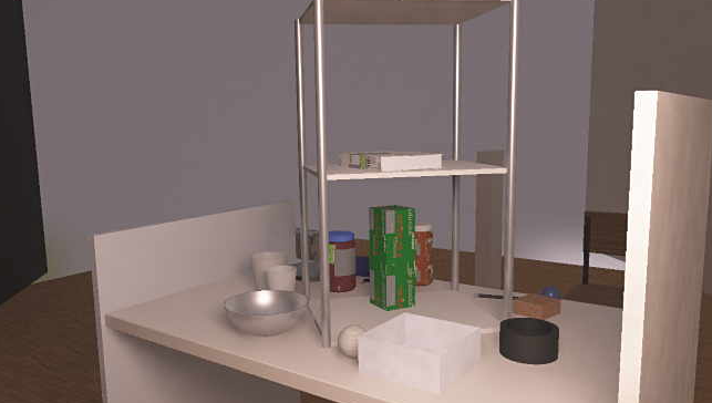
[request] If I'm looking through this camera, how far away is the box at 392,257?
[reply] 1.2 m
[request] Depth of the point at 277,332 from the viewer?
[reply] 1.1 m
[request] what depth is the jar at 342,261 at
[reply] 1.4 m
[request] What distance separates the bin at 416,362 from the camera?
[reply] 0.9 m
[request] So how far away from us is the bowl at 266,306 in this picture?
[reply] 1.2 m
